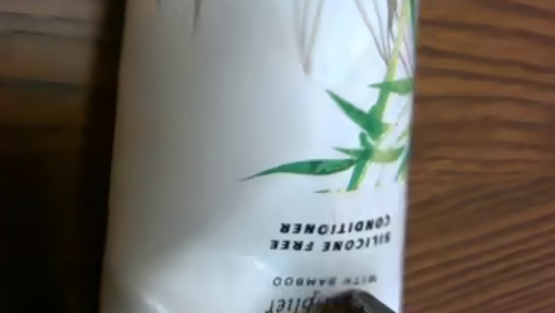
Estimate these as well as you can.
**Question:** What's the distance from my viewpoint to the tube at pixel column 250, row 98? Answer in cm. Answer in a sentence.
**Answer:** The estimated depth of the tube at pixel column 250, row 98 from the camera is 7.5 cm.

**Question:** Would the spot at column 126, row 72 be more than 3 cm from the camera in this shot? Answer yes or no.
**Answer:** Yes.

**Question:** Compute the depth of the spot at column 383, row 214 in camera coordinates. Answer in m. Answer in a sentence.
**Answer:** The spot at column 383, row 214 has a depth from the camera of 0.090 m.

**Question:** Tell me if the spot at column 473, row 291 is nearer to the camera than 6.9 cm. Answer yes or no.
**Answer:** No.

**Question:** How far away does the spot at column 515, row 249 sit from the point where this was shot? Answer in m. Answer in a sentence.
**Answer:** The spot at column 515, row 249 is at a depth of 0.175 m.

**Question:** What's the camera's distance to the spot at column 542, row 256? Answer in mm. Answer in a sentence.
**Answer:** From where the picture was taken, the spot at column 542, row 256 is about 183 mm away.

